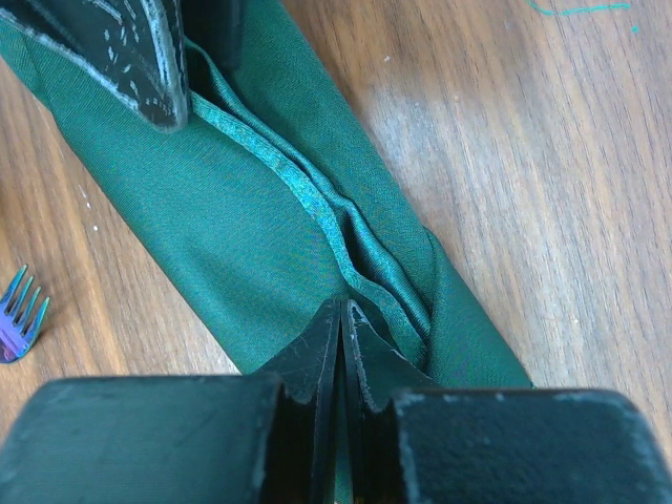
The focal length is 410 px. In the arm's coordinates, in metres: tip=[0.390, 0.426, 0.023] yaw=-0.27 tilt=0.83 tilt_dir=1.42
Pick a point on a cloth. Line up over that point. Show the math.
Cloth: pixel (267, 207)
Where the gripper would land: (343, 304)
Error right in the picture ≈ -0.025 m
Error up in the picture ≈ 0.036 m
Picture right, in the arm's axes = (cos(yaw), sin(yaw)) = (cos(-0.27), sin(-0.27)) = (0.964, -0.267)
Picture up, in the arm's axes = (-sin(yaw), cos(yaw)) = (0.267, 0.964)
Move = error right × picture right + error up × picture up = -0.025 × (0.964, -0.267) + 0.036 × (0.267, 0.964) = (-0.014, 0.041) m
Target = tip + move = (0.390, 0.426) + (-0.014, 0.041) = (0.376, 0.467) m
Distance to move = √((-0.014)² + 0.041²) = 0.043 m
Already lined up (within 0.02 m)? 0.043 ≥ 0.02, so no
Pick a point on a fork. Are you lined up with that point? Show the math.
Fork: pixel (17, 335)
Where the gripper would land: (343, 304)
Error right in the picture ≈ -0.142 m
Error up in the picture ≈ -0.018 m
Picture right, in the arm's axes = (cos(yaw), sin(yaw)) = (cos(-0.27), sin(-0.27)) = (0.964, -0.267)
Picture up, in the arm's axes = (-sin(yaw), cos(yaw)) = (0.267, 0.964)
Move = error right × picture right + error up × picture up = -0.142 × (0.964, -0.267) + (-0.018) × (0.267, 0.964) = (-0.142, 0.021) m
Target = tip + move = (0.390, 0.426) + (-0.142, 0.021) = (0.248, 0.447) m
Distance to move = √((-0.142)² + 0.021²) = 0.144 m
Lined up (within 0.02 m)? 0.144 ≥ 0.02, so no
